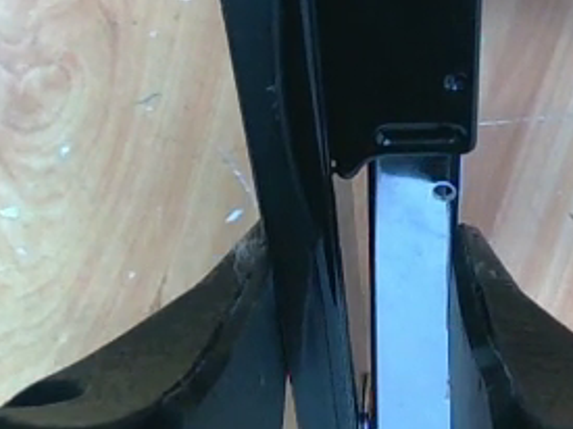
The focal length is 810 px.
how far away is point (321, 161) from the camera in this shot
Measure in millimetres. 116 millimetres
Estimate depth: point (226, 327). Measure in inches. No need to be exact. 4 inches
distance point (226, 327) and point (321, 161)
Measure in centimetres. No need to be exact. 3 centimetres
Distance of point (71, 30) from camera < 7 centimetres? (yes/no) no
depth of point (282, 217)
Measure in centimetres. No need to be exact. 12 centimetres
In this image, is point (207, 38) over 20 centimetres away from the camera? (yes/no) no
